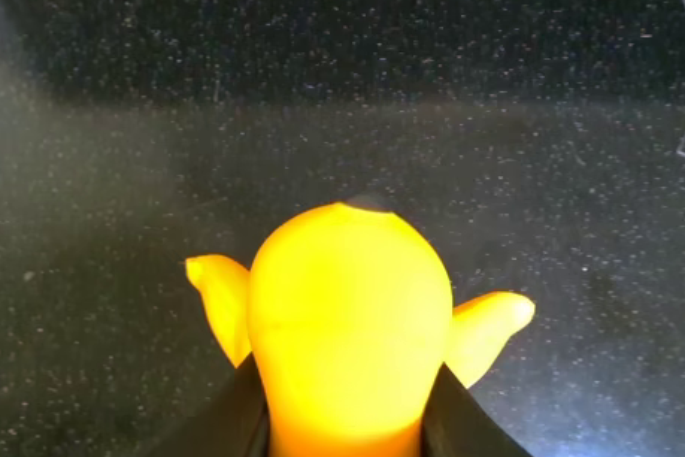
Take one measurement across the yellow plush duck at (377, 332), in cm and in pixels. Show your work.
Physical size ≈ 4.0 cm
Edges: (326, 206), (420, 437)
Size in pixels = √((420 − 326)² + (437 − 206)²) = 249 px
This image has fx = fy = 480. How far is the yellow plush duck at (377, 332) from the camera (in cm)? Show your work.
Depth = focal length × physical size ÷ size in pixels = 480 × 4.0 ÷ 249 = 7.7 cm
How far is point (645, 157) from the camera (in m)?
0.212
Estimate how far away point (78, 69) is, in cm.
25.1
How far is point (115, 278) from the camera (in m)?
0.217
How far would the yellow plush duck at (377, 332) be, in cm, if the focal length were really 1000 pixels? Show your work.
Depth = focal length × physical size ÷ size in pixels = 1000 × 4.0 ÷ 249 = 16.1 cm
